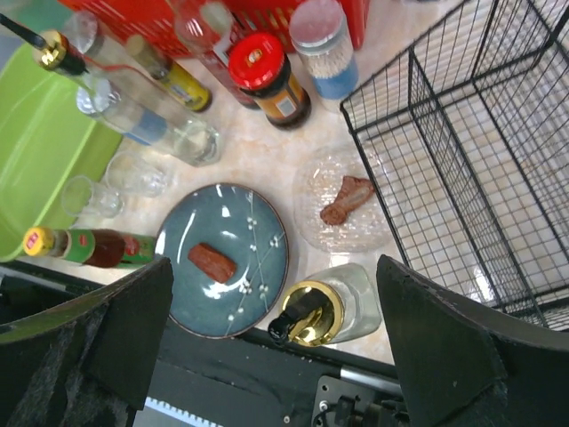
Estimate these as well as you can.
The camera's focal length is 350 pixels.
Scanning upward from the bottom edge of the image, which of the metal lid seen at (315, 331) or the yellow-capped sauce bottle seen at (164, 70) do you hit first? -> the metal lid
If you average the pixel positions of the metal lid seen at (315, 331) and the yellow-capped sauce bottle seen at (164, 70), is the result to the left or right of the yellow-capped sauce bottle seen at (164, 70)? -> right
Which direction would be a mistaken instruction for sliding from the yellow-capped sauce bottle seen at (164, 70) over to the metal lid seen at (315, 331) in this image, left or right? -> left
